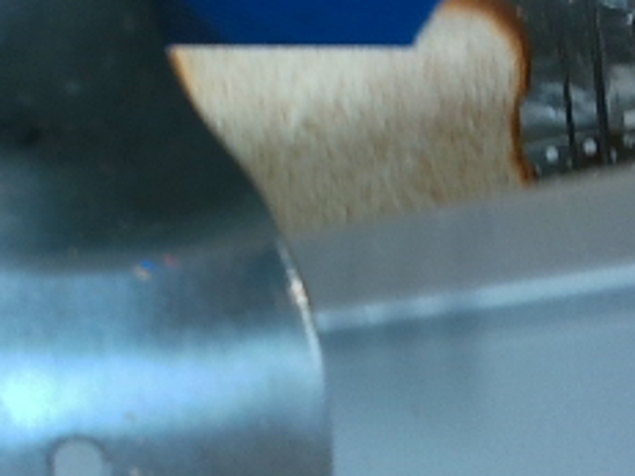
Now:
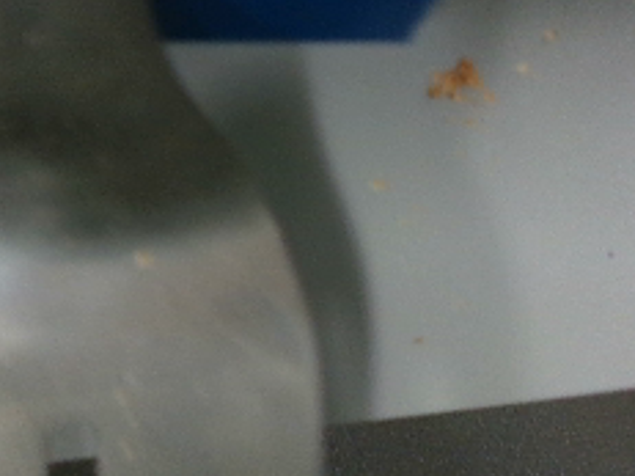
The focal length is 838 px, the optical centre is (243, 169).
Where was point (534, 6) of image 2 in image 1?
out of view
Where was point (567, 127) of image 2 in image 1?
out of view
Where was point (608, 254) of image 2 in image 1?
out of view
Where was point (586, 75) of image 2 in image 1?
out of view
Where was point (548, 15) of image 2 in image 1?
out of view
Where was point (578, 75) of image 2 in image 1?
out of view
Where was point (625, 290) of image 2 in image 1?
out of view
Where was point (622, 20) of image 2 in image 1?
out of view
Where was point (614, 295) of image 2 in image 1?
out of view
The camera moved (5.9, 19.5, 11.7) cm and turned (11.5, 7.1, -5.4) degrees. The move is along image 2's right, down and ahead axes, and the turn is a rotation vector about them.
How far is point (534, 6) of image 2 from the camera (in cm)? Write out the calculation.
In image 1: out of view, so can't triangulate
Estimated depth ≈ 8.1 cm
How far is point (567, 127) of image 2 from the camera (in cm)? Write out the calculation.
In image 1: out of view, so can't triangulate
Estimated depth ≈ 8.6 cm
